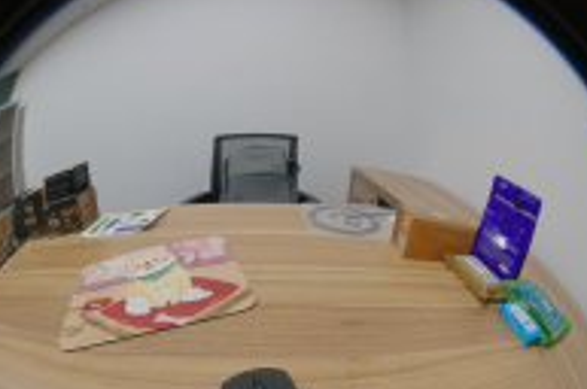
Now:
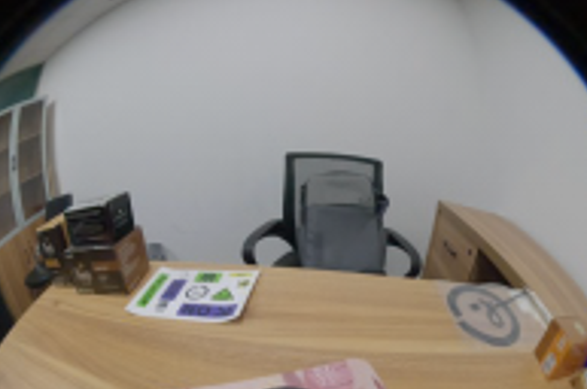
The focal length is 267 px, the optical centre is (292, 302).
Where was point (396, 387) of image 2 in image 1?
[238, 247]
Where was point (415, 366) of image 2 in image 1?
[258, 239]
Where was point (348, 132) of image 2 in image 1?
[274, 115]
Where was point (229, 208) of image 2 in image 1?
[171, 189]
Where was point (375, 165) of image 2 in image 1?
[291, 140]
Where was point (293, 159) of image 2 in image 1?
[221, 140]
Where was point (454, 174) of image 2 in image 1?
[377, 146]
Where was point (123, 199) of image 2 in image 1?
[84, 166]
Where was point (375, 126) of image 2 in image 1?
[299, 108]
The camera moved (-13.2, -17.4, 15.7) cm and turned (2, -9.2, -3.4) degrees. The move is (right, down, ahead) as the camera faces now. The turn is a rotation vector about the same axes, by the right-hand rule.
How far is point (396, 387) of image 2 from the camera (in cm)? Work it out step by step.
In image 1: (238, 247)
Lens distortion: too large to triangulate
Depth: about 27.4 cm
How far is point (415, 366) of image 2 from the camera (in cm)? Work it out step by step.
In image 1: (258, 239)
Lens distortion: too large to triangulate
Depth: about 29.8 cm
